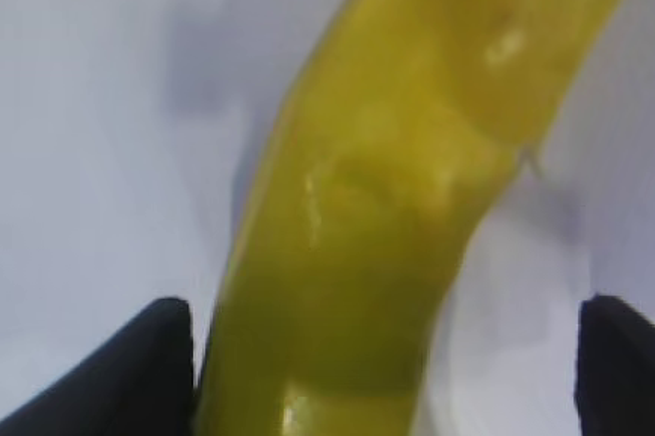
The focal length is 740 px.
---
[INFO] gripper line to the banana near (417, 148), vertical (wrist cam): Up 0.038 m.
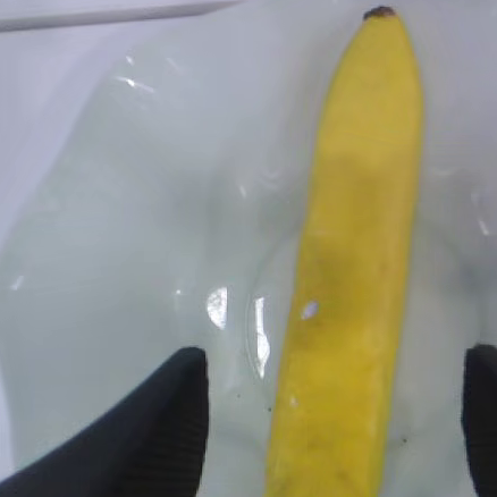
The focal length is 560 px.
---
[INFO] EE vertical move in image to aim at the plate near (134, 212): Up.
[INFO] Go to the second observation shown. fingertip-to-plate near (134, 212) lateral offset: Left 0.068 m.
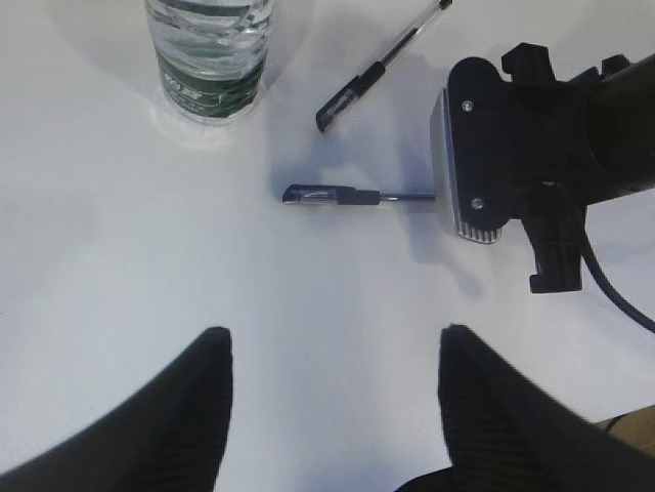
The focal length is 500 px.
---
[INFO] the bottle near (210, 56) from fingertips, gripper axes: Left 0.060 m, up 0.063 m, forward 0.154 m.
